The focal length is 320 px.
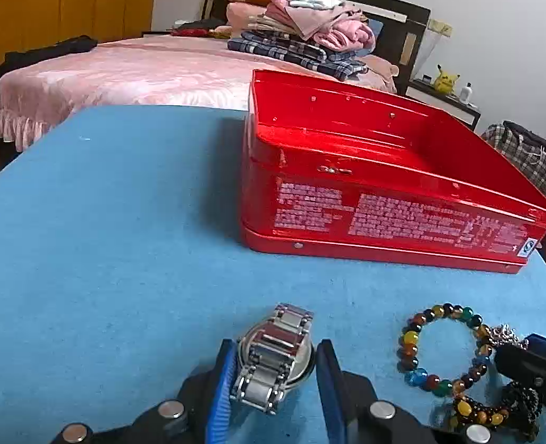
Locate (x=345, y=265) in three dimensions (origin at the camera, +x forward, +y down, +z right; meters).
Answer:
(0.194, 0.026, 0.044)

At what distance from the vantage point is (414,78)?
79.25 inches

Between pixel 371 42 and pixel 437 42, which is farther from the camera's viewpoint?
pixel 437 42

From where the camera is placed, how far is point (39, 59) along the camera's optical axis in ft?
3.775

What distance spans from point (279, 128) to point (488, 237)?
256 millimetres

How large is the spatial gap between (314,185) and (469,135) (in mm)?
264

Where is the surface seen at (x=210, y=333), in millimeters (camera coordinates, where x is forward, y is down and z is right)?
(141, 51, -29)

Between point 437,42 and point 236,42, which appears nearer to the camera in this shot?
point 236,42

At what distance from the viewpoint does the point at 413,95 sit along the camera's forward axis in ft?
5.842

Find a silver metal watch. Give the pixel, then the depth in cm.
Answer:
(275, 358), 10.2 cm

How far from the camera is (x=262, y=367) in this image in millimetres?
99

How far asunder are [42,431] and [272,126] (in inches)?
14.11

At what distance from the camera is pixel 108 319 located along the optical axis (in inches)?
5.36

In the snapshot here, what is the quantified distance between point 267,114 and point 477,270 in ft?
0.899

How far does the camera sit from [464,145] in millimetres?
321

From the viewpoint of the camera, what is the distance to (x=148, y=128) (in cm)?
33.1

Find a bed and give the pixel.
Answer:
[149, 74]

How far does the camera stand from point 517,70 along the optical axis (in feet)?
5.221
